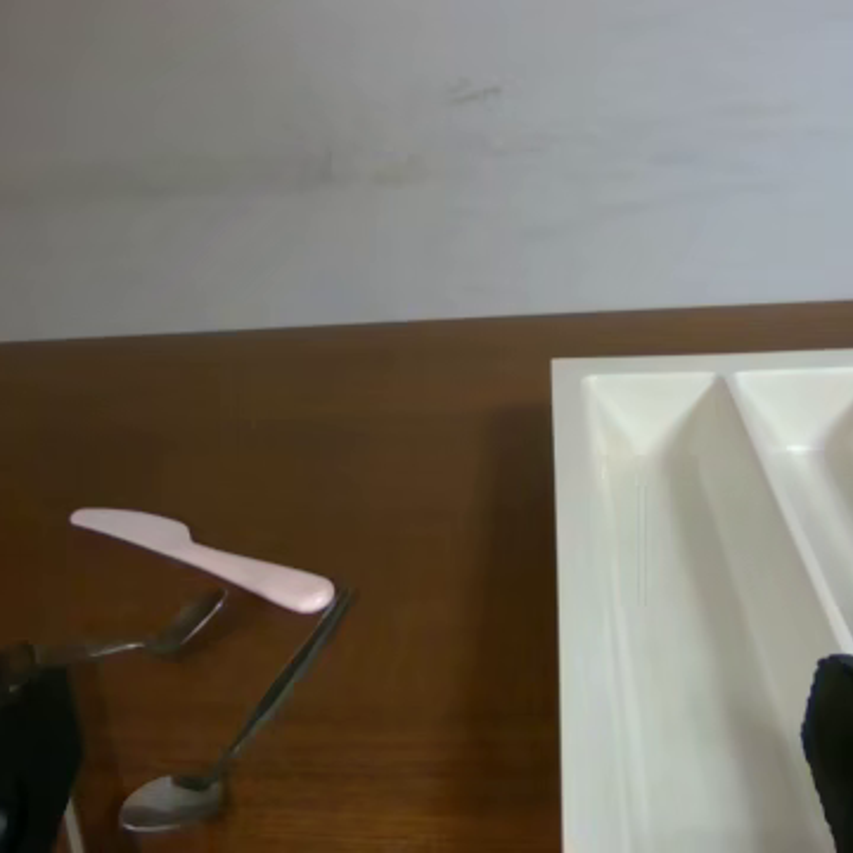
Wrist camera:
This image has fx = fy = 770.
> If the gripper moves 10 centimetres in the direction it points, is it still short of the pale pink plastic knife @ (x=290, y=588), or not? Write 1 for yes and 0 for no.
1
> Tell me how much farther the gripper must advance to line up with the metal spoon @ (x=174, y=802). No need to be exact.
The metal spoon @ (x=174, y=802) is 11 centimetres ahead.
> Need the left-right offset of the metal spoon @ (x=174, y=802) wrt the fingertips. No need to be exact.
Close to 10 centimetres to the left.
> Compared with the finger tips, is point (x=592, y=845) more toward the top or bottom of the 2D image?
Point (x=592, y=845) is closer to the bottom edge than the finger tips.
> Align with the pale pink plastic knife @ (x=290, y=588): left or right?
Left!
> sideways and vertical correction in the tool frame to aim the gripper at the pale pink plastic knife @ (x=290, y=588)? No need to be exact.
Go 7 centimetres to the left and 15 centimetres down.
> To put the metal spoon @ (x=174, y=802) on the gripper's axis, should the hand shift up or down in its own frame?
In the tool frame, the vertical direction toward the metal spoon @ (x=174, y=802) is down.
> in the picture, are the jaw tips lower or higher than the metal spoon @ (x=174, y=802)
The jaw tips are higher in the picture.
